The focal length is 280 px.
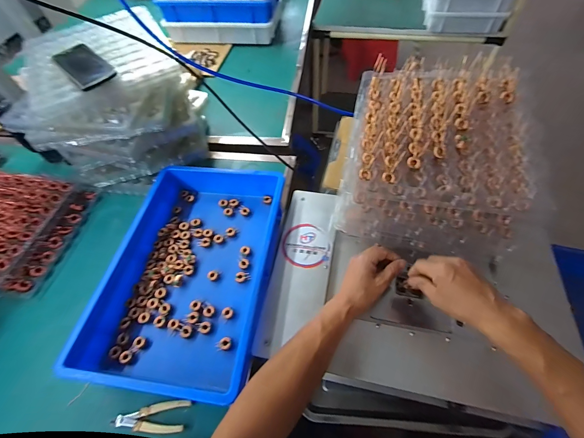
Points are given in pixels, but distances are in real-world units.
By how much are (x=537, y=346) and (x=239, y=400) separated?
0.365 m

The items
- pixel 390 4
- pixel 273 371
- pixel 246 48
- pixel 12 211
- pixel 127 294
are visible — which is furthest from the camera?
pixel 390 4

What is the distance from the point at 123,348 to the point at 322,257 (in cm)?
39.1

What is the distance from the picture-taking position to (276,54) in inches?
42.80

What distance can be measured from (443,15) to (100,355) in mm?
1457

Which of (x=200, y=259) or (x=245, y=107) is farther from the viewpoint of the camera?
(x=245, y=107)

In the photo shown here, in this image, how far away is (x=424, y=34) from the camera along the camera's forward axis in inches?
43.89

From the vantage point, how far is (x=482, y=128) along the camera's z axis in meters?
0.489

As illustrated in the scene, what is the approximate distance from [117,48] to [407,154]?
64.5cm

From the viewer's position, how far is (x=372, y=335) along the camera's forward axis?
46.5cm

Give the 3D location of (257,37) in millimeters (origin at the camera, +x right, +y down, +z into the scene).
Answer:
(-133, -694, 1079)

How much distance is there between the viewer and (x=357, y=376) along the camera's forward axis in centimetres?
43.7

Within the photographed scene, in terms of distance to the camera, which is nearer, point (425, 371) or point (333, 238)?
point (425, 371)

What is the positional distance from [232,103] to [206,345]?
75.7 centimetres

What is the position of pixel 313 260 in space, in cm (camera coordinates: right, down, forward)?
(4.2, 8.0, 54.4)

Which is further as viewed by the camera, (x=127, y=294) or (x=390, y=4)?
(x=390, y=4)

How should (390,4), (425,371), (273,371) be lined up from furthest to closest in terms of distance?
1. (390,4)
2. (425,371)
3. (273,371)

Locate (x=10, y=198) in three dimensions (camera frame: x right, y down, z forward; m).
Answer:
(-0.652, -0.048, 0.663)

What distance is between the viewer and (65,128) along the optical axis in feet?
1.910

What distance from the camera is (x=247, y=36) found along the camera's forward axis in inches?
42.58

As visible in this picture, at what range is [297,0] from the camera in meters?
1.357

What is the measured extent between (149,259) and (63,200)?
0.901 ft

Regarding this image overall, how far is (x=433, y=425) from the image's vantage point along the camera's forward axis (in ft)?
1.715
